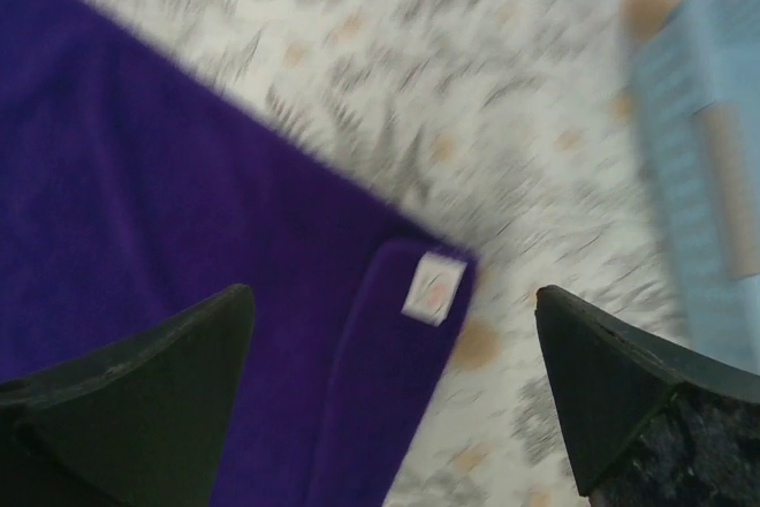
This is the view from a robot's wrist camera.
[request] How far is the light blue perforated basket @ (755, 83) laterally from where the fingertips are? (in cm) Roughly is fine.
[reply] Right by 23 cm
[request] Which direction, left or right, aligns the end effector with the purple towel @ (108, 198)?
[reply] Left
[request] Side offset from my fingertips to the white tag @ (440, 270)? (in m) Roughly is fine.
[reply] Right by 0.03 m
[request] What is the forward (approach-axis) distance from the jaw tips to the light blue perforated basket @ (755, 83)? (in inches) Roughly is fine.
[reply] 8 in
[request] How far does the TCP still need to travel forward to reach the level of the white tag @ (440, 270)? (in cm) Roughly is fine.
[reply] 9 cm
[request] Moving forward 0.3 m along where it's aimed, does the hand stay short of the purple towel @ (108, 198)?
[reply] No
